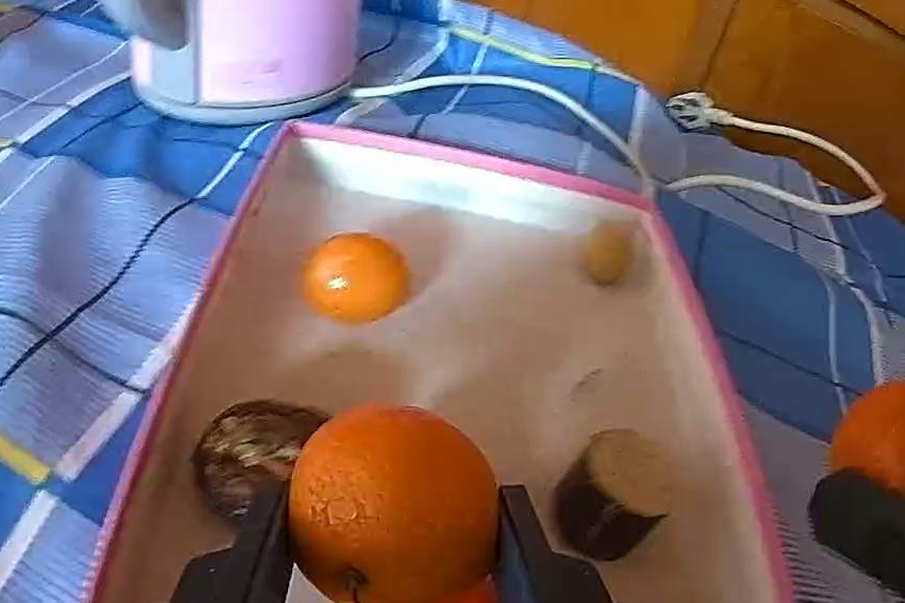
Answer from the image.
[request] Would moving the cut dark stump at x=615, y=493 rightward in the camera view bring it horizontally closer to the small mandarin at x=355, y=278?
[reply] no
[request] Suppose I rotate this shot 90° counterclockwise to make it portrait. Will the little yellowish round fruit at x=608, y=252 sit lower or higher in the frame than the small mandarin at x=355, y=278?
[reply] higher
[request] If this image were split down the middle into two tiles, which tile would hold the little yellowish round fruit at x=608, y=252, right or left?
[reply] right
